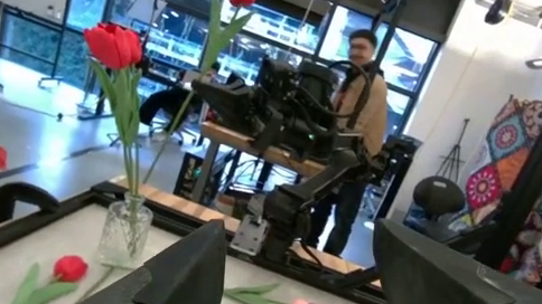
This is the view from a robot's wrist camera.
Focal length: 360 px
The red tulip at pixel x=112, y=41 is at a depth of 40.4 centimetres.
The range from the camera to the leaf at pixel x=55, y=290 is 43.5 centimetres.
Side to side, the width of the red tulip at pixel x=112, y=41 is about 5.8 centimetres.
